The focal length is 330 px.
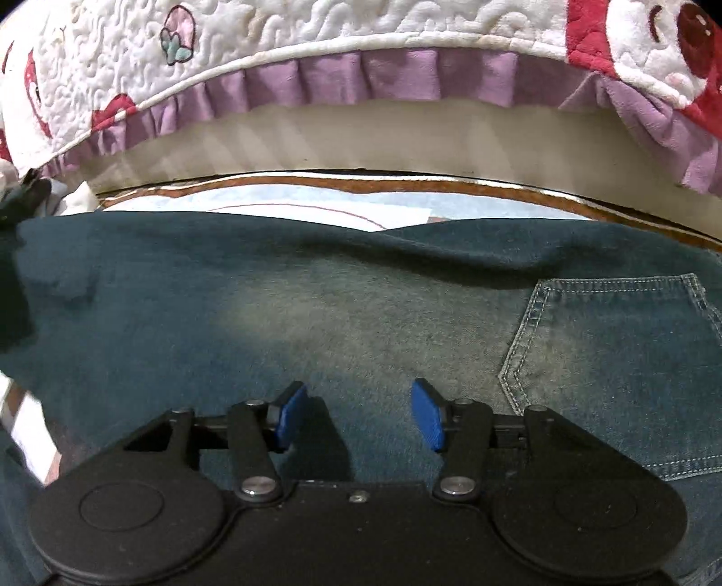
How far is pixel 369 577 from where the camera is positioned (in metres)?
0.037

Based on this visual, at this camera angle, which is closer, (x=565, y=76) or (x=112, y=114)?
(x=565, y=76)

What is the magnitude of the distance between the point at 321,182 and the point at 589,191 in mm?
244

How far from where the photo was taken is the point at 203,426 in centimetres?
8.3

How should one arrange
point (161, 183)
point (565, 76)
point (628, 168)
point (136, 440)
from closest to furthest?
1. point (136, 440)
2. point (565, 76)
3. point (628, 168)
4. point (161, 183)

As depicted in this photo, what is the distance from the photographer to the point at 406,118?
23.7cm

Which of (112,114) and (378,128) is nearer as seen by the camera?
(378,128)

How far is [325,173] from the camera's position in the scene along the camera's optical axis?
0.315 m

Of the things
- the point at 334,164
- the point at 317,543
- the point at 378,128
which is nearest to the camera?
the point at 317,543

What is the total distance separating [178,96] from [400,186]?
27.4 cm

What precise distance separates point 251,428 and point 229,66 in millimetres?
315

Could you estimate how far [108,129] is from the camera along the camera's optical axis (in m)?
0.326

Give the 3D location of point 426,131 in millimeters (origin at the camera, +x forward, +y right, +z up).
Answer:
(240, 54, 148)

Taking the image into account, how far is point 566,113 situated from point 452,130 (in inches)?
3.66

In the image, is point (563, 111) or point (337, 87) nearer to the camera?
point (563, 111)

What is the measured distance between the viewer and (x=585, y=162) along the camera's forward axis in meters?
0.198

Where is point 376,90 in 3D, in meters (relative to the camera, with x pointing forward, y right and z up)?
(0.218, 0.013, 0.172)

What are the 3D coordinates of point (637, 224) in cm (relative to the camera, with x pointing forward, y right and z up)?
(19.7, 22.7, 7.3)

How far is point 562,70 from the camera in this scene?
0.144 metres

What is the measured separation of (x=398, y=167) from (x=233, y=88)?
179 mm

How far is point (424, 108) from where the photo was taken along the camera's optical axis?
222 mm

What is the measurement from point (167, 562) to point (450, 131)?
28.7 cm

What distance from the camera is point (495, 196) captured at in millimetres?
246
